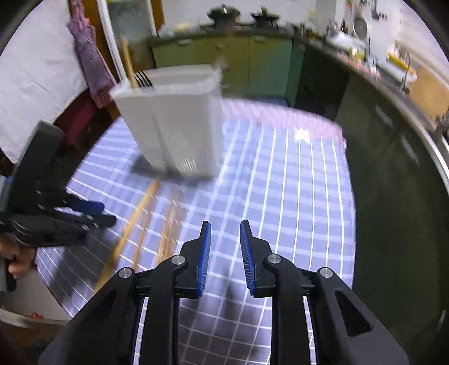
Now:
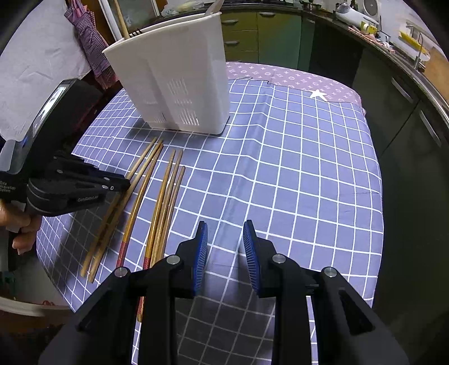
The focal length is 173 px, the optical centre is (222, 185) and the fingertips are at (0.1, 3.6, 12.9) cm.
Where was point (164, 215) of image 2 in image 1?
[168, 248]
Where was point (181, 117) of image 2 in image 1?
[182, 165]
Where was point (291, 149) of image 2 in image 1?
[275, 189]
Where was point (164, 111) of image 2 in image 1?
[166, 157]
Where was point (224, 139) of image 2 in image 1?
[218, 180]
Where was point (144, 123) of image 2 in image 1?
[145, 159]
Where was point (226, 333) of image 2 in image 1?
[222, 341]
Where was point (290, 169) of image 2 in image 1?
[273, 207]
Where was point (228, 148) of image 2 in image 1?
[222, 189]
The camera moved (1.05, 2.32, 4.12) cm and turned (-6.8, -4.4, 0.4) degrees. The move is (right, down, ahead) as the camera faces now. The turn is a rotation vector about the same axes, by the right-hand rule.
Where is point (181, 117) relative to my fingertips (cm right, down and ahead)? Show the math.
In image 1: (182, 165)
Lens distortion: too large to triangulate
Depth by eye ≈ 21.9 cm
Right of the camera ≈ -5.6 cm
Down from the camera ≈ -9.2 cm
Offset = (right, down, depth) − fingertips = (-5.6, -9.2, 21.9) − (0.1, 3.6, 12.9) = (-5.7, -12.8, 9.0) cm
Between the fingers? no
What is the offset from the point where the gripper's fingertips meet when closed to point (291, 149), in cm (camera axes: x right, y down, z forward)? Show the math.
In image 1: (275, 189)
Lens distortion: too large to triangulate
Depth by eye ≈ 21.2 cm
Right of the camera ≈ 9.0 cm
Down from the camera ≈ -4.7 cm
Offset = (right, down, depth) − fingertips = (9.0, -4.7, 21.2) − (0.1, 3.6, 12.9) = (8.9, -8.3, 8.3) cm
Between the fingers? no
